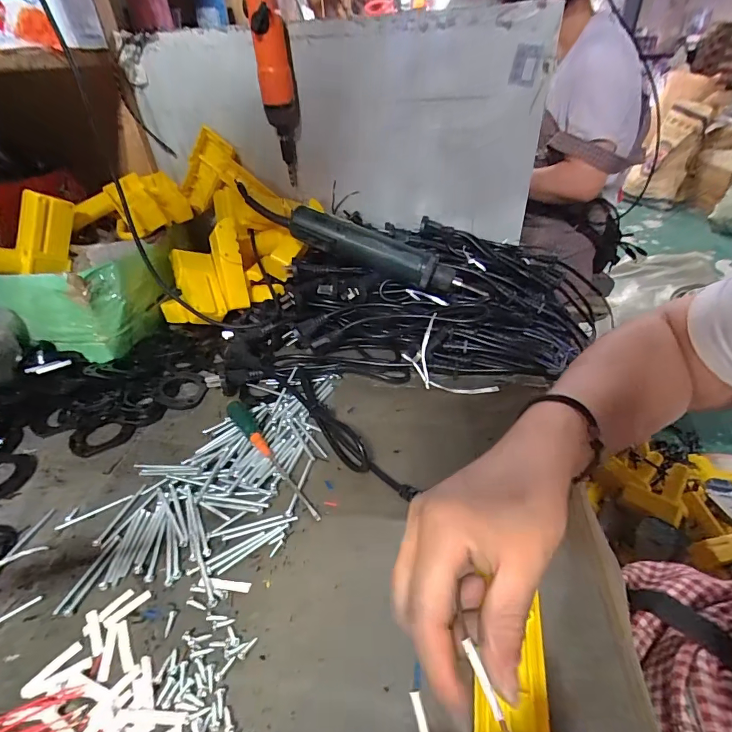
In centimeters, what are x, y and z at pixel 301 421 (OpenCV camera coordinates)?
(-6.3, 5.4, 40.8)

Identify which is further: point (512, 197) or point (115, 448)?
point (512, 197)

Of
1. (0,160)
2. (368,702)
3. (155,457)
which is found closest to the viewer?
(368,702)

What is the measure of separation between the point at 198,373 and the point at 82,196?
0.356 metres

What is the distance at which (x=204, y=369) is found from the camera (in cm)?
48.1

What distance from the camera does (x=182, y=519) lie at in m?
0.326

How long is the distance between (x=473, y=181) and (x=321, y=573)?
20.32 inches

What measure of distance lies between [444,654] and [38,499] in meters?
0.371

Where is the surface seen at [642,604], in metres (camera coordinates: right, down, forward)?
(0.216, 0.186, 0.324)

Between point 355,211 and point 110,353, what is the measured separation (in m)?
0.378

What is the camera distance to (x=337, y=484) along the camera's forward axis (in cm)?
34.7

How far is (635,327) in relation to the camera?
0.307 meters

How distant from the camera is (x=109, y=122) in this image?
57.9 cm

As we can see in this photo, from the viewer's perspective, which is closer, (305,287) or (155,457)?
(155,457)

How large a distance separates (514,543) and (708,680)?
20.9 centimetres

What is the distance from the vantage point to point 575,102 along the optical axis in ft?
2.745

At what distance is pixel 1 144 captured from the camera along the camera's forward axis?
22.82 inches

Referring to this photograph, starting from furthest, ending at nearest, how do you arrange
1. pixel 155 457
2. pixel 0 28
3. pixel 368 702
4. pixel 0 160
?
pixel 0 160 → pixel 0 28 → pixel 155 457 → pixel 368 702

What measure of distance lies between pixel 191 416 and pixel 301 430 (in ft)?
0.408

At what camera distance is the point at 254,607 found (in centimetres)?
27.3

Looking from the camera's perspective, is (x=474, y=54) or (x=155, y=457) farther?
(x=474, y=54)

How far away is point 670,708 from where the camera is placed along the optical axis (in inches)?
10.56

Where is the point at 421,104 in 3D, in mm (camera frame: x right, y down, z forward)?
(68, -321, 510)
